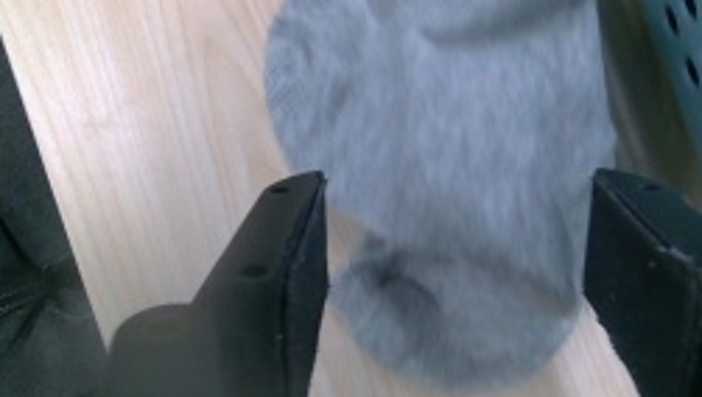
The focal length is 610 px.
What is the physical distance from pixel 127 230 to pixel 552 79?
145mm

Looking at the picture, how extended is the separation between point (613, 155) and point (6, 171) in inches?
11.35

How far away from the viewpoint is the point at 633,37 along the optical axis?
178 millimetres

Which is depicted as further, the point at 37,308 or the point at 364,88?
the point at 37,308

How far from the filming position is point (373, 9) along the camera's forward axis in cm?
19.1

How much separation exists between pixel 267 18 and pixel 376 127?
0.053 m

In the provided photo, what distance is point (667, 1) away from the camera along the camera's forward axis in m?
0.153

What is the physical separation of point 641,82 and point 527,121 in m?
0.040

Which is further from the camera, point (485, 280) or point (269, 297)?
point (485, 280)

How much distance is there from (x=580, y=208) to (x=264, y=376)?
0.408 feet

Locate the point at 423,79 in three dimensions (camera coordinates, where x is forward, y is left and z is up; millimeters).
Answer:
(182, -22, 36)

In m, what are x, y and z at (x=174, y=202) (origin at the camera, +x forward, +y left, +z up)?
(0.206, 0.057, -0.001)

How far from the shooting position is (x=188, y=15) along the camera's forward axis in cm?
20.5

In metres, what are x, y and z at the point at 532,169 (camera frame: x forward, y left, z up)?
(0.172, -0.053, 0.009)

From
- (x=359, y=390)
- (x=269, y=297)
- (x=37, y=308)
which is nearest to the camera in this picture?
(x=269, y=297)

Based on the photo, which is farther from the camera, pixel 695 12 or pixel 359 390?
pixel 359 390

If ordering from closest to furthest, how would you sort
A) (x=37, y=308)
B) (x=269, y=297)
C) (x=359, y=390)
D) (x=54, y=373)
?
(x=269, y=297), (x=359, y=390), (x=54, y=373), (x=37, y=308)

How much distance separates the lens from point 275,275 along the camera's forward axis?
0.073 metres

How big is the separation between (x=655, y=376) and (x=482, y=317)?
0.104 metres

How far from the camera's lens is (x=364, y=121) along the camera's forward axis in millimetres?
188

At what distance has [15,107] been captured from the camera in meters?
0.308

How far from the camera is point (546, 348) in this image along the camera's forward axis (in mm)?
176

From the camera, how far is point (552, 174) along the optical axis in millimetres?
172
